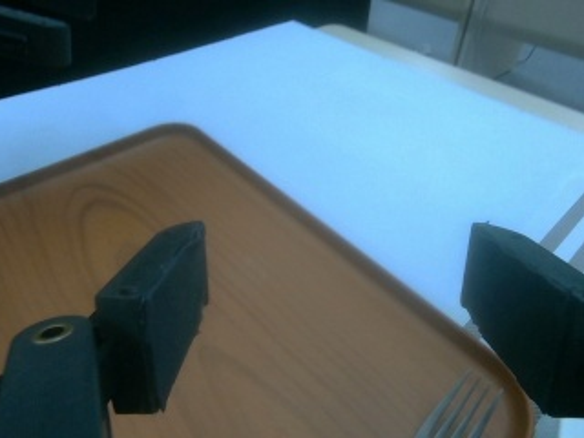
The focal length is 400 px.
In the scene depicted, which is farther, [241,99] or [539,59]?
[539,59]

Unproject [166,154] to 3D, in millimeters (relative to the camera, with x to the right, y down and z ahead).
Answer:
(-119, -62, 379)

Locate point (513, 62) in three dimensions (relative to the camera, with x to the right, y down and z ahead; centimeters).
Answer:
(124.3, -87.6, 218.7)

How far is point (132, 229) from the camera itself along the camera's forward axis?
1.004 ft

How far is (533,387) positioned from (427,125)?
394mm

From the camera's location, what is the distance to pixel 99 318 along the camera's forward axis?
0.07 metres

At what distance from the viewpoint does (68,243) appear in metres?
0.29

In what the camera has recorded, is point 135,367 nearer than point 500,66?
Yes

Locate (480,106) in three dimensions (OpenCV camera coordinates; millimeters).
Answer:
(220, -131, 456)

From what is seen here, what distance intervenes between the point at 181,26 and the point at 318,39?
296 mm

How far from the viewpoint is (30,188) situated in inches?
13.29

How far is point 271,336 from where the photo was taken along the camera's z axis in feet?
0.79

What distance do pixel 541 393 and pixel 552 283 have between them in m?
0.02

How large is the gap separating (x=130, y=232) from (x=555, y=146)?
41.1 cm

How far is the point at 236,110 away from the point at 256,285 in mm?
253

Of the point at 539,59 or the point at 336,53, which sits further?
the point at 539,59

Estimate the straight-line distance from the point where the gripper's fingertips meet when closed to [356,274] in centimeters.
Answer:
16.8

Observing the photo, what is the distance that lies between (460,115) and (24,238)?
0.44 m

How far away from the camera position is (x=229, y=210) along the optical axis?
0.32m

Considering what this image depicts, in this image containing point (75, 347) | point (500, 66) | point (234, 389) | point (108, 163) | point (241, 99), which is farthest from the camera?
point (500, 66)

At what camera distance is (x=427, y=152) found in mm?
393

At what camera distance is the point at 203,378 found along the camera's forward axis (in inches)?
8.70

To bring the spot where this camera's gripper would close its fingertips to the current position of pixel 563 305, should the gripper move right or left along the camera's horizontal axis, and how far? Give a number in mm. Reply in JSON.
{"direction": "right", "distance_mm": 36}

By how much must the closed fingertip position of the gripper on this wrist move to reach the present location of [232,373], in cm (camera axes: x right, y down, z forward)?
(-4.4, 8.0, 11.1)

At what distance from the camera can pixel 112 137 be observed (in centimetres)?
41.0

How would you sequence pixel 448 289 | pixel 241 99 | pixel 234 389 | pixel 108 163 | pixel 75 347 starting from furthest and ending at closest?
pixel 241 99 → pixel 108 163 → pixel 448 289 → pixel 234 389 → pixel 75 347

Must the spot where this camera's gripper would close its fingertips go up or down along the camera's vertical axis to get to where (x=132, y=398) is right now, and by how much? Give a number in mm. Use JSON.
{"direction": "down", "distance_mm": 25}
